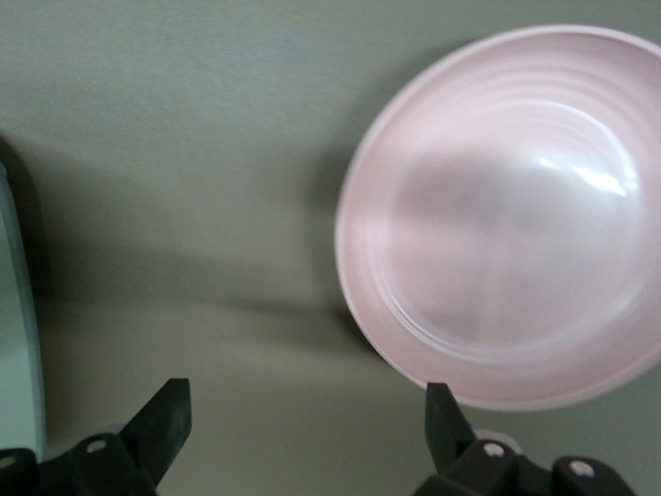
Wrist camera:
The end effector points straight at the pink plate at pixel (499, 226) after shifting 10.4 cm right and 7.1 cm up.
In the pointing direction, the distance still to close between the jaws and the pink plate at pixel (499, 226) is 6.8 cm.
